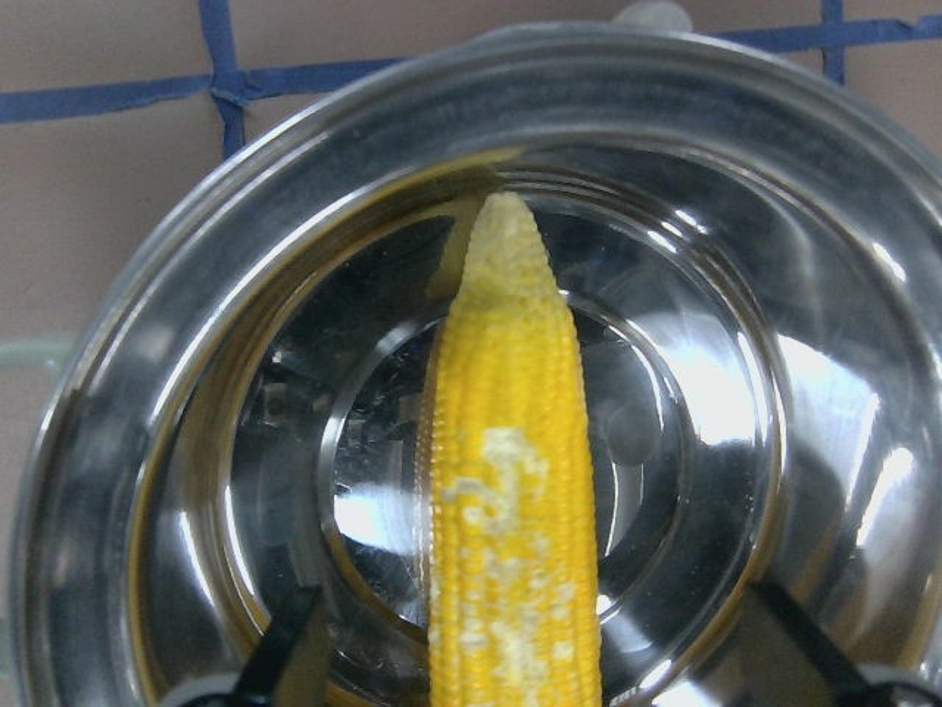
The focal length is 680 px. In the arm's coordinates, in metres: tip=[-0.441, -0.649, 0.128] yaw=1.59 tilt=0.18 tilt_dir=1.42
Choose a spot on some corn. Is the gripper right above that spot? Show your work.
Corn: at (515, 581)
Spot straight below the gripper: (504, 557)
Gap right in the picture ≈ 0.003 m
Gap up in the picture ≈ -0.007 m
Picture right, in the arm's axes = (cos(yaw), sin(yaw)) = (cos(1.59), sin(1.59)) = (-0.019, 1.000)
Picture up, in the arm's axes = (-sin(yaw), cos(yaw)) = (-1.000, -0.019)
Move = gap right · picture right + gap up · picture up = 0.003 · (-0.019, 1.000) + (-0.007) · (-1.000, -0.019) = (0.007, 0.003) m
Goal = tip + move = (-0.441, -0.649) + (0.007, 0.003) = (-0.434, -0.646) m
Distance to move = √(0.007² + 0.003²) = 0.008 m
Lined up (within 0.02 m)? 0.008 < 0.02, so yes
